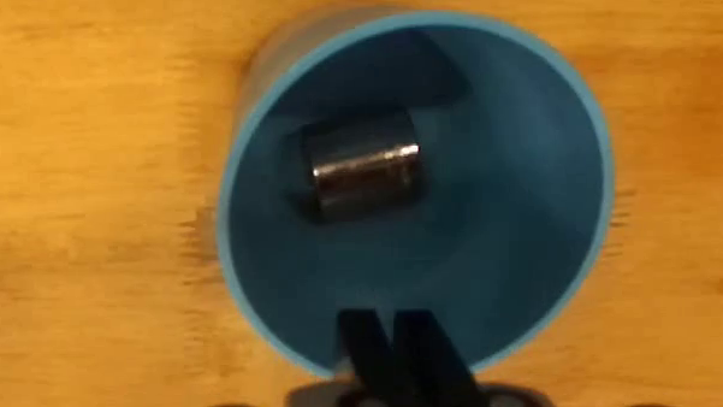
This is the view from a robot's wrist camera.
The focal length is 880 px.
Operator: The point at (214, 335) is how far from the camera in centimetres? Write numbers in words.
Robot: twenty-seven centimetres
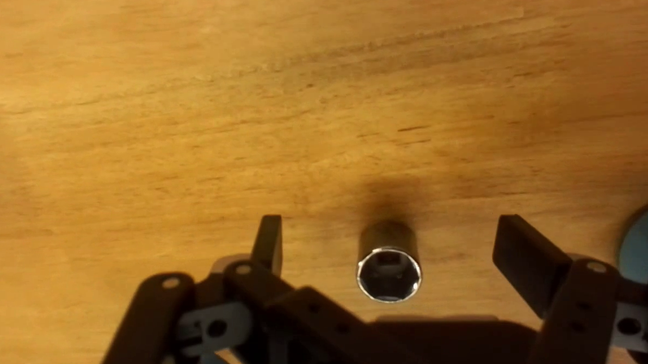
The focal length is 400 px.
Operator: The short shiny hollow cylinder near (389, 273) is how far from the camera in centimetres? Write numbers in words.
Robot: seventeen centimetres
